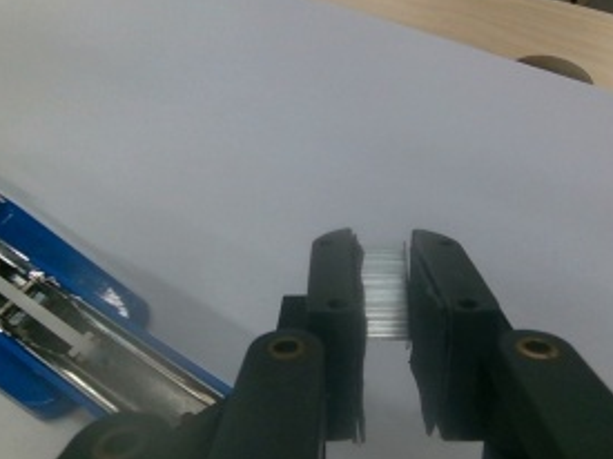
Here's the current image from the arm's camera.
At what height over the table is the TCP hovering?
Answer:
I'd estimate 6.5 centimeters.
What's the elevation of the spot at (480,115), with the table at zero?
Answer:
Its height is 0.0 centimeters.
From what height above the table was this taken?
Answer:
It's 16.2 centimeters up.
